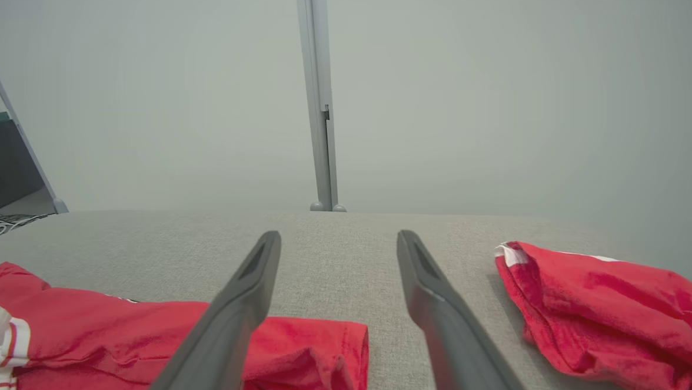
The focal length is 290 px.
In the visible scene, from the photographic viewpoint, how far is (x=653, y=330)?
0.19 m

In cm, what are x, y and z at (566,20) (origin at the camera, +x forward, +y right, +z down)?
(56.1, 41.3, -32.7)

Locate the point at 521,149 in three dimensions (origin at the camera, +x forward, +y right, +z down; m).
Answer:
(0.667, 0.389, -0.101)

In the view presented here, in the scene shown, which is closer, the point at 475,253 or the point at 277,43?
the point at 475,253

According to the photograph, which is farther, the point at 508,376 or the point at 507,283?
the point at 507,283

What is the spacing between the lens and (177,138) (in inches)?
32.30

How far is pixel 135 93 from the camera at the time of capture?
784mm

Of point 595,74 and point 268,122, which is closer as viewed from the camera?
point 595,74

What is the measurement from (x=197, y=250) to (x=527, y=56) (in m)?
0.69

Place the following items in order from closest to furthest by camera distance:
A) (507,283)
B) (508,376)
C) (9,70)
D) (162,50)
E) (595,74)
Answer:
(508,376) → (507,283) → (595,74) → (162,50) → (9,70)

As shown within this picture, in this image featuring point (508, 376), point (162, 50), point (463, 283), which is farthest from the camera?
point (162, 50)

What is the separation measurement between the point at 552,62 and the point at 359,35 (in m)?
0.39

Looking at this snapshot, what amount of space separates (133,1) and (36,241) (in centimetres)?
60.5

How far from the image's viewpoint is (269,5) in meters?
0.65

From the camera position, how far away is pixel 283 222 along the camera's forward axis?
1.493 ft

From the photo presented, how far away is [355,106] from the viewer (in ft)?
2.28

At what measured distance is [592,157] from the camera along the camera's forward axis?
2.116 feet

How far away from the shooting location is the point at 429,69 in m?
0.64

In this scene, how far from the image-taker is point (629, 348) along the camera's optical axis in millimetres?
194

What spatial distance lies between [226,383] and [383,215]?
43.0 centimetres

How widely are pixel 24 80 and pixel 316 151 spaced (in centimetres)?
93.5

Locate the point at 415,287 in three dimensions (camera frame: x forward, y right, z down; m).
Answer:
(0.084, 0.020, 0.027)

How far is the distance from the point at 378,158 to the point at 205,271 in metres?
0.51
